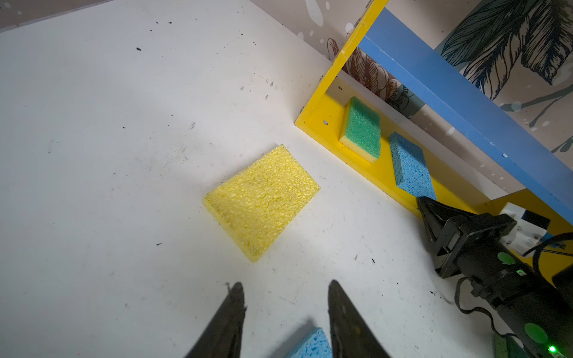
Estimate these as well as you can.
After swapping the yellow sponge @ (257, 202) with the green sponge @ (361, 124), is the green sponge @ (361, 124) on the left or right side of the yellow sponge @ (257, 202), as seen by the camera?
left
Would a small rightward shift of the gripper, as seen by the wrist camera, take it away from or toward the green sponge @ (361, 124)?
toward
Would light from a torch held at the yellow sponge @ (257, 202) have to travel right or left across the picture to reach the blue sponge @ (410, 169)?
right
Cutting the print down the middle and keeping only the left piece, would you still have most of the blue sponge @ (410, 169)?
no
